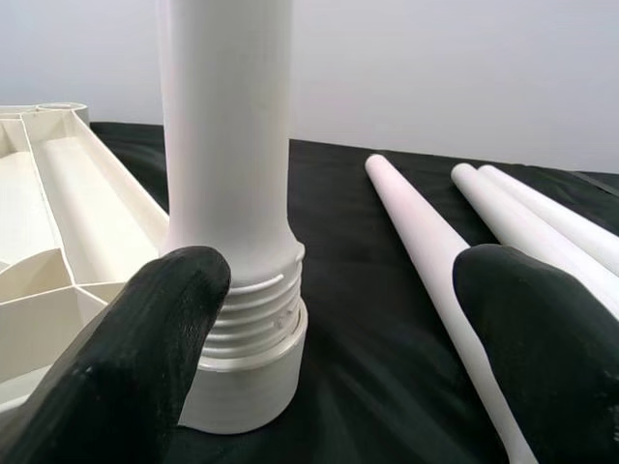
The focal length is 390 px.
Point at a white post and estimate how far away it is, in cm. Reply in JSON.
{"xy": [224, 52], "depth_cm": 9.1}
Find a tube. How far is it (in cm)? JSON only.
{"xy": [422, 229], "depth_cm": 23.9}
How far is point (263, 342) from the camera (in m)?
0.12
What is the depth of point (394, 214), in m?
0.28
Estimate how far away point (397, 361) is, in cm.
17.0
